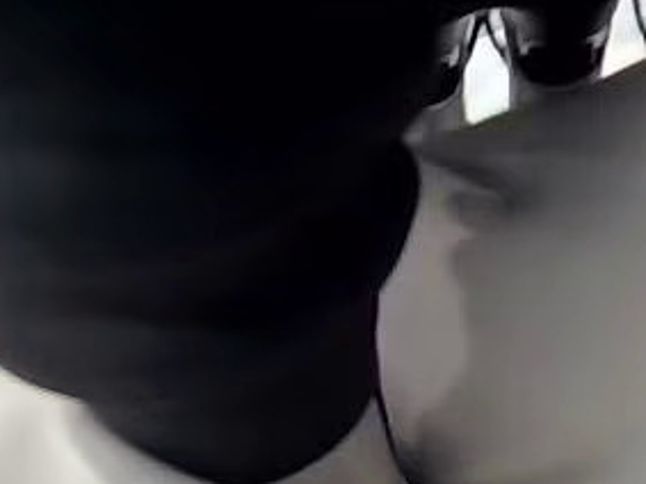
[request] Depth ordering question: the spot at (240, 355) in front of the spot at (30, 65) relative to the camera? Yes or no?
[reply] no
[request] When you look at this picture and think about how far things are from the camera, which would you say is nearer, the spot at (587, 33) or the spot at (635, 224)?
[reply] the spot at (635, 224)
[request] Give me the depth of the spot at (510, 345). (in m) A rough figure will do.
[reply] 0.11 m
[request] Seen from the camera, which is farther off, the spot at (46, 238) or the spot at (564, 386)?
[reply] the spot at (564, 386)
